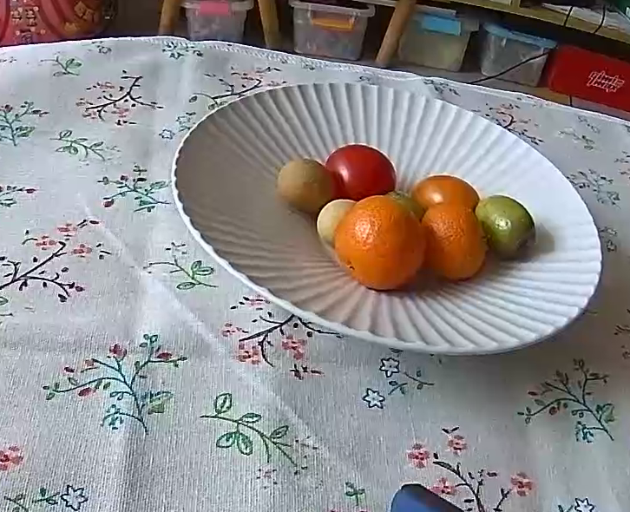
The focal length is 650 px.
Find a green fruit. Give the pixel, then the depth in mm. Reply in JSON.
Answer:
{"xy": [505, 225], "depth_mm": 297}

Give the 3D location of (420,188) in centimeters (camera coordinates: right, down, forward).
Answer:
(5.4, -3.4, 32.6)

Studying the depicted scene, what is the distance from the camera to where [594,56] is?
129.1 cm

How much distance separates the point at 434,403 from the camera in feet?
0.86

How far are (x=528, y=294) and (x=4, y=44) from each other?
4.069ft

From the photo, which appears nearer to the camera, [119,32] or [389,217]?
[389,217]

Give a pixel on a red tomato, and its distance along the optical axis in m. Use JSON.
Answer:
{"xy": [361, 168], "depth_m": 0.324}

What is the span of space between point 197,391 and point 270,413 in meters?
0.03

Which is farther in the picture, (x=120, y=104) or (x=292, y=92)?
(x=120, y=104)

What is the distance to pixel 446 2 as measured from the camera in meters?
1.26

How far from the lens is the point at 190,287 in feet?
0.94

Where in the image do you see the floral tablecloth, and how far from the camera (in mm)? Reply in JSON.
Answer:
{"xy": [65, 351], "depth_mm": 249}

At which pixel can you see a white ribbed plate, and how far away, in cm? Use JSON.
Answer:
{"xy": [274, 255], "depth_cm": 28.0}

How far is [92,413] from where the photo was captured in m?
0.23

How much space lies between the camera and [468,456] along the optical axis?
24.4 cm

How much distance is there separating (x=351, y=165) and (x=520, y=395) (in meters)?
0.14

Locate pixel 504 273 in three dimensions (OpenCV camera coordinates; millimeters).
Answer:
(91, 7, 301)

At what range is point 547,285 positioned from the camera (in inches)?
11.12

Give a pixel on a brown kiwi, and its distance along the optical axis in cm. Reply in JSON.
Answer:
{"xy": [304, 184], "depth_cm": 31.3}

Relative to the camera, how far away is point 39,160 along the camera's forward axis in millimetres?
347

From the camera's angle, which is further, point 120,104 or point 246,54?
point 246,54

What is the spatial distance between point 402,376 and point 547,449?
0.07m
